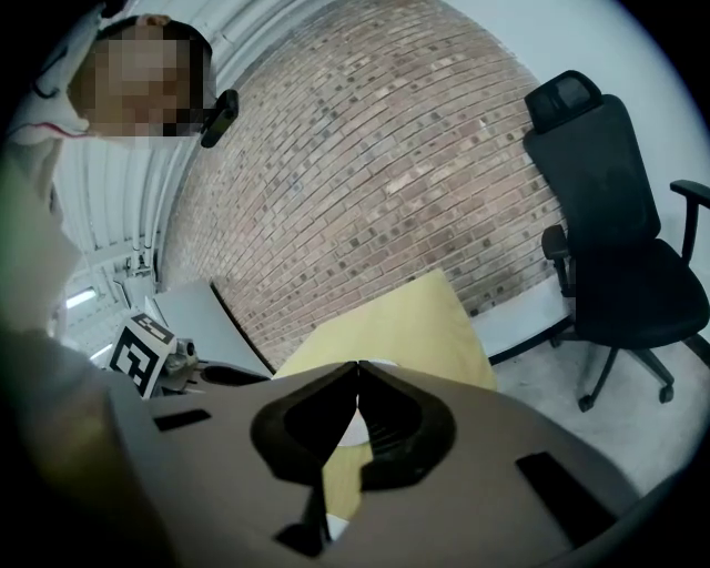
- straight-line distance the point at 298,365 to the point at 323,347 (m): 0.098
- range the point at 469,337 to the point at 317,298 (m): 0.868
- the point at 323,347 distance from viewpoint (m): 0.511
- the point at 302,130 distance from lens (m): 0.680
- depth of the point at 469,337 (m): 0.211
